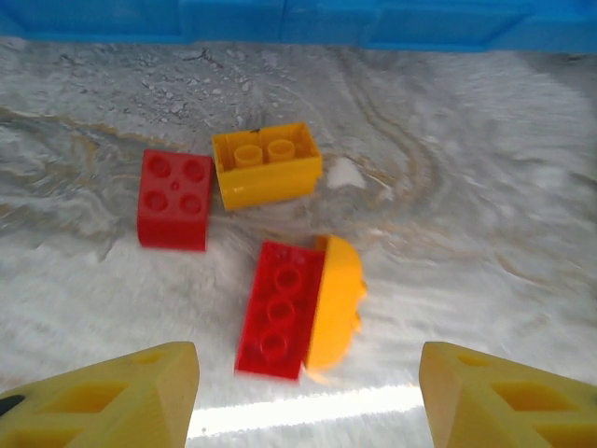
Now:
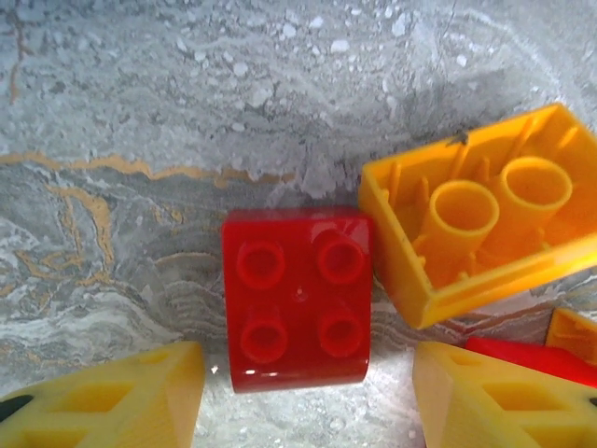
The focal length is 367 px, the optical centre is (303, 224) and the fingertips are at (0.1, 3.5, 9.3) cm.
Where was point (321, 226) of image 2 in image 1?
[189, 157]
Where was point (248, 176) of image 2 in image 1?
[165, 143]
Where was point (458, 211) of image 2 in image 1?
[245, 154]
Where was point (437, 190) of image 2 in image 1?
[239, 147]
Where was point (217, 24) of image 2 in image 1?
[161, 75]
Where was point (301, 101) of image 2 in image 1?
[196, 112]
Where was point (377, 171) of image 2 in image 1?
[216, 137]
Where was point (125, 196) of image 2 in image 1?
[104, 143]
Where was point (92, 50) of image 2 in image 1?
[103, 78]
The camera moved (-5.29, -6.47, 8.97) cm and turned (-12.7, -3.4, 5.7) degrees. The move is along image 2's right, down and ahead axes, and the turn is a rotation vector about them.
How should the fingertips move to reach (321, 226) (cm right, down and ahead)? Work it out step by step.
In image 1: (189, 157)
Lens distortion: small
With the camera's turn undone = (189, 157) rotated by (12.7, 3.4, -5.7) degrees = (196, 82)
Parallax in y = 82 - 226 = -144 px
Pixels from centre = 82 - 224 = -142 px
Depth = (focal length * move down - pixels from centre * move ahead) / parallax = (367 * (-6.47) - (-142) * 8.97) / (-144) = (-2374.49 - (-1273.74)) / (-144) = -1100.75 / (-144) = 7.6 cm
Right of the camera = (x - centre x) * depth / focal length = (321 - 303) * 7.6 / 367 = 0.4 cm
Down from the camera = (y - centre y) * depth / focal length = (226 - 224) * 7.6 / 367 = 0.0 cm
From the fingertips = (right, down, depth) - fingertips = (0.4, 0.0, 7.6) - (0.1, 3.5, 9.3) = (0.3, -3.5, -1.7) cm
Between the fingers? no
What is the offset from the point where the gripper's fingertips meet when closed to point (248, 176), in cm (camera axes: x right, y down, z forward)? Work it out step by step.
In image 1: (165, 143)
Lens distortion: small
With the camera's turn undone = (165, 143) rotated by (12.7, 3.4, -5.7) degrees = (169, 69)
Parallax in y = 69 - 176 = -107 px
Pixels from centre = 69 - 224 = -155 px
Depth = (focal length * move down - pixels from centre * move ahead) / parallax = (367 * (-6.47) - (-155) * 8.97) / (-107) = (-2374.49 - (-1390.35)) / (-107) = -984.14 / (-107) = 9.2 cm
Right of the camera = (x - centre x) * depth / focal length = (248 - 303) * 9.2 / 367 = -1.4 cm
Down from the camera = (y - centre y) * depth / focal length = (176 - 224) * 9.2 / 367 = -1.2 cm
From the fingertips = (right, down, depth) - fingertips = (-1.4, -1.2, 9.2) - (0.1, 3.5, 9.3) = (-1.5, -4.7, -0.1) cm
Between the fingers? no
